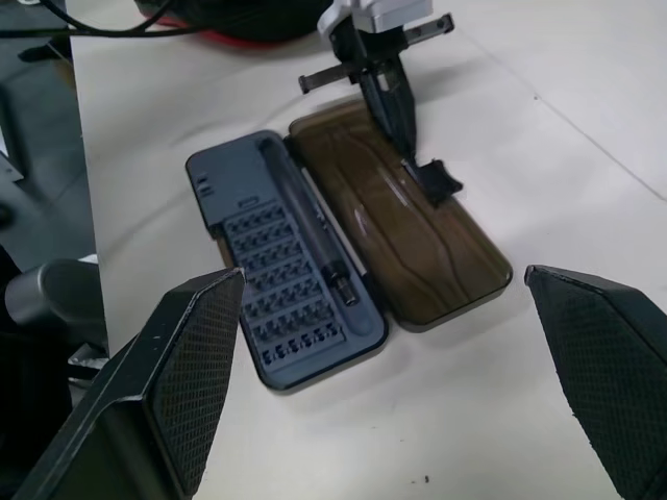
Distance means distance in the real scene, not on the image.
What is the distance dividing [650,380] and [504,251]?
0.728ft

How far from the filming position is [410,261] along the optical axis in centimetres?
26.4

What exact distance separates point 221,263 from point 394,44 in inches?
7.93

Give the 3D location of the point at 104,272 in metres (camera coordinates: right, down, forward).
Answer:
(-0.154, 0.016, 0.281)

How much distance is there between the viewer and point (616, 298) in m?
0.072

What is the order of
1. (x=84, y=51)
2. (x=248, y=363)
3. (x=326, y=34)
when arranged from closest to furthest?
(x=248, y=363), (x=326, y=34), (x=84, y=51)

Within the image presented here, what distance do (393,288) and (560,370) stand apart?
0.165 m

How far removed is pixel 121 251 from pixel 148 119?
143 mm

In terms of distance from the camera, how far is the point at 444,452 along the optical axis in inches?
8.12

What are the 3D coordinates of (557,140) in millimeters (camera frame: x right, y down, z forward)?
(185, -88, 329)

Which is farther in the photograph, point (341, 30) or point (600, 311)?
point (341, 30)

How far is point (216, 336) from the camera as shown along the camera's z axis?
0.268 ft

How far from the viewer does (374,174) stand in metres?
0.306

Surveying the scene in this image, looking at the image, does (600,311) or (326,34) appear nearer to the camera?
(600,311)

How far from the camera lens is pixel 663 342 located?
0.206 ft

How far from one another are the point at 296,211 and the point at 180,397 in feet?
0.753

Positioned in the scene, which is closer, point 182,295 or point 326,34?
point 182,295

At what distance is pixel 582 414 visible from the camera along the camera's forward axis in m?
0.081

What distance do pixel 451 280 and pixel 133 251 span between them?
0.217 meters

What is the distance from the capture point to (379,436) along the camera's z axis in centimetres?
21.3

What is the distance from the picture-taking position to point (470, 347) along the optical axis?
0.780 feet

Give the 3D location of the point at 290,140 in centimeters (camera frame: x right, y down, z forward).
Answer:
(-3.1, -8.8, 33.0)

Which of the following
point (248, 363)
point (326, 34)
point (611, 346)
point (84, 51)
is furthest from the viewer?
point (84, 51)
